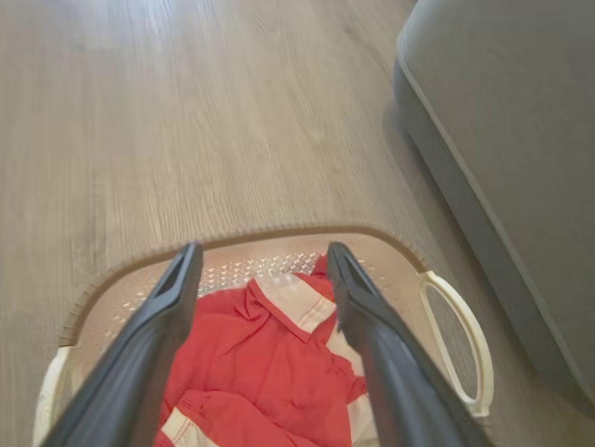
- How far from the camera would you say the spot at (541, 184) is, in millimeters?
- 312 mm.
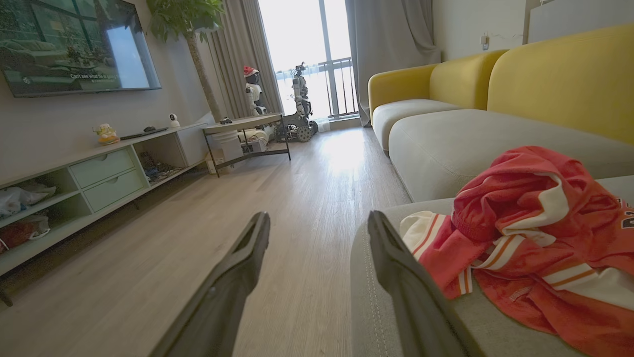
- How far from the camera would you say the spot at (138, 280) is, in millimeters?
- 1031 mm.
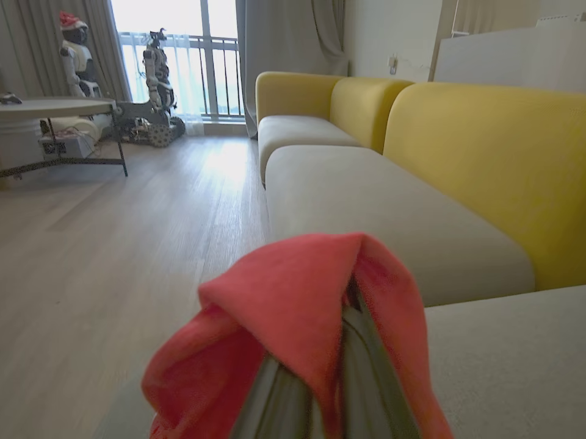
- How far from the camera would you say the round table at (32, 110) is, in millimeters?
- 1712 mm.
